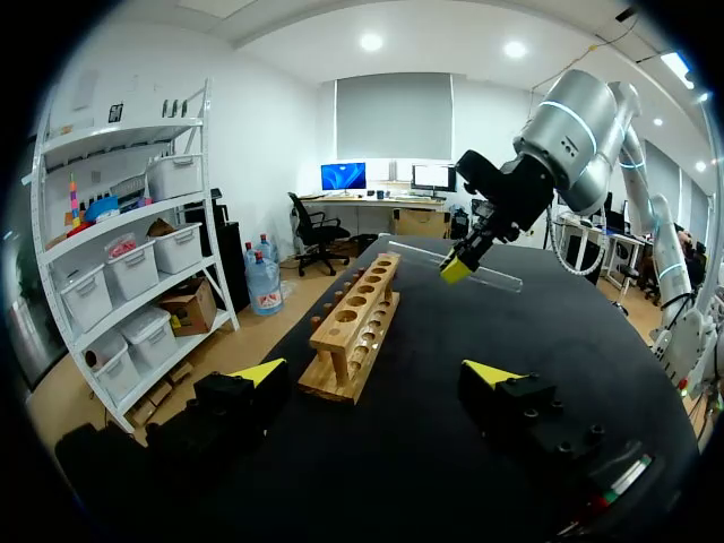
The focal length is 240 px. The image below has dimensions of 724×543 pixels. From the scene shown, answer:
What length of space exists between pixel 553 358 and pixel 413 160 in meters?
2.776

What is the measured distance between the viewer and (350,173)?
273.8 centimetres

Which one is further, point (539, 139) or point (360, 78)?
point (360, 78)

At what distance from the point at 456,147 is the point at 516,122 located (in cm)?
84.0

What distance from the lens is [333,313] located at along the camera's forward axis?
23.9 centimetres

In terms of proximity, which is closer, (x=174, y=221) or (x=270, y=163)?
(x=174, y=221)

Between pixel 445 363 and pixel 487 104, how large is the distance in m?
2.965

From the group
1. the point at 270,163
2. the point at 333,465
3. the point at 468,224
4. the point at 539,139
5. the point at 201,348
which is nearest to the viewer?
the point at 333,465

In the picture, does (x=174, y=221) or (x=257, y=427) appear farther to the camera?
(x=174, y=221)

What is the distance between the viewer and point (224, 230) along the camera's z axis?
59.04 inches

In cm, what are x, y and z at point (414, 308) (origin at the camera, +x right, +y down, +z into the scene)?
(7.3, 5.6, 41.2)

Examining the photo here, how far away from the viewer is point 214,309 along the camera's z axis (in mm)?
1386

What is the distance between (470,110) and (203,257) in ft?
9.760

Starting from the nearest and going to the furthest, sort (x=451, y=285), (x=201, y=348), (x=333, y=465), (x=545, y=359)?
(x=333, y=465)
(x=545, y=359)
(x=451, y=285)
(x=201, y=348)

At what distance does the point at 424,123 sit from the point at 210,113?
2.275 m

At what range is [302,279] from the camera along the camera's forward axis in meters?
2.327

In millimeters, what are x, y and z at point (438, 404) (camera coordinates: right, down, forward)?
(70, 137, 222)

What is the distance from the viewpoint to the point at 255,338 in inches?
57.03

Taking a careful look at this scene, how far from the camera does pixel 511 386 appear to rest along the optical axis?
0.065 meters

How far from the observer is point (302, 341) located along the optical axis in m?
0.327

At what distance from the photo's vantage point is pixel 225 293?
1419mm

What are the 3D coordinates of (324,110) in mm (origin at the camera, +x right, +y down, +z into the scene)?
(-666, -2260, 2623)

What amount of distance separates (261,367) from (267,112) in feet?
9.140
